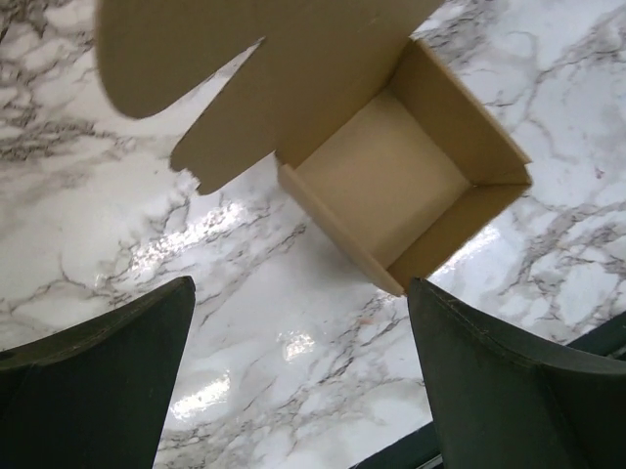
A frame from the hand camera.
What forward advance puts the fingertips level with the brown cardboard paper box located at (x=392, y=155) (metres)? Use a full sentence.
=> Ignoring sideways offset, the brown cardboard paper box located at (x=392, y=155) is ahead of the fingertips along the gripper's pointing direction by 0.145 metres.
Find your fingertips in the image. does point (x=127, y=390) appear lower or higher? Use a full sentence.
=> Point (x=127, y=390) is lower in the image.
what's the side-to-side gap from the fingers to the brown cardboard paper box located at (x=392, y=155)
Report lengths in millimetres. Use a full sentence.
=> The lateral offset of the brown cardboard paper box located at (x=392, y=155) from the gripper fingertips is 63 millimetres right.
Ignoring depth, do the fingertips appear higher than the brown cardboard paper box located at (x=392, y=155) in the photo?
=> No.
